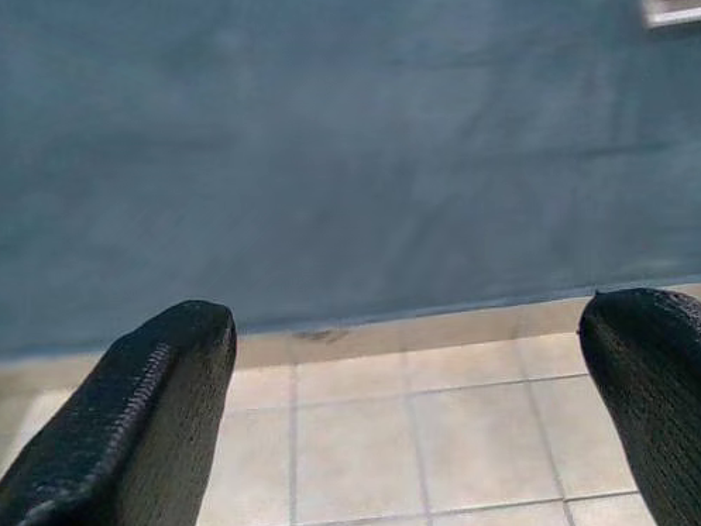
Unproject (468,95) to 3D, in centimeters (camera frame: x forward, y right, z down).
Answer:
(59.3, 12.4, -17.5)

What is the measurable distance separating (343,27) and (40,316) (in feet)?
1.998

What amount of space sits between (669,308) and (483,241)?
28.24 inches

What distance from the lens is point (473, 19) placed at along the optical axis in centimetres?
53.3

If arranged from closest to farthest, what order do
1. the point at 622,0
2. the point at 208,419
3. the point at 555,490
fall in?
the point at 208,419 → the point at 622,0 → the point at 555,490

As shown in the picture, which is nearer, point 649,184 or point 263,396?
point 649,184

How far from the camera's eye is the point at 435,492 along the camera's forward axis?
32.13 inches

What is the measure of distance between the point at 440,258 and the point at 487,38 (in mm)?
328

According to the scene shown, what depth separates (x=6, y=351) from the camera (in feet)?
2.905

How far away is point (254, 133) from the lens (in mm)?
617

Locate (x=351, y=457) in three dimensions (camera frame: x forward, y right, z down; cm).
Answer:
(85.8, 0.2, 29.5)

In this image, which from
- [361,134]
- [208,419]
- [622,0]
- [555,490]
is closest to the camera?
[208,419]

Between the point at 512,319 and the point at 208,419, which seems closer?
the point at 208,419

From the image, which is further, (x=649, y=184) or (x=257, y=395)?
(x=257, y=395)

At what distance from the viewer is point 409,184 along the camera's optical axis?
27.15 inches

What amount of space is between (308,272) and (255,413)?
0.889 ft

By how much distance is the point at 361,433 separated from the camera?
878 millimetres

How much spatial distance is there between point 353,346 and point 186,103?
1.582ft

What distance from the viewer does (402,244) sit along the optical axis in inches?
30.48

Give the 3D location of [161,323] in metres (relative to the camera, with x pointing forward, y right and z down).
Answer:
(0.085, -0.028, 0.009)

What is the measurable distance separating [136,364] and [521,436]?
2.833 feet

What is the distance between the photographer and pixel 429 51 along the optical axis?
1.823 ft

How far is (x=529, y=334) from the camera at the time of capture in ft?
3.081
